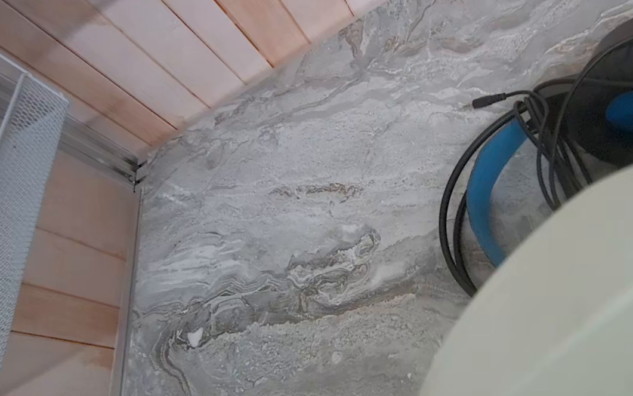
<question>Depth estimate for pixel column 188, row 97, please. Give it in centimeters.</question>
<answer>65.8</answer>
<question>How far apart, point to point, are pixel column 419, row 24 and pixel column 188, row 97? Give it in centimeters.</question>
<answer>36.2</answer>
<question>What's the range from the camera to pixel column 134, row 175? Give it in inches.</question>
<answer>28.2</answer>
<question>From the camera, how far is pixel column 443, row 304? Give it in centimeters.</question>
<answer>30.8</answer>
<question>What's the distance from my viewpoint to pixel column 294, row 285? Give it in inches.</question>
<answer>16.1</answer>
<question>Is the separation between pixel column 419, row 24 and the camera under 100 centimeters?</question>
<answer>Yes.</answer>
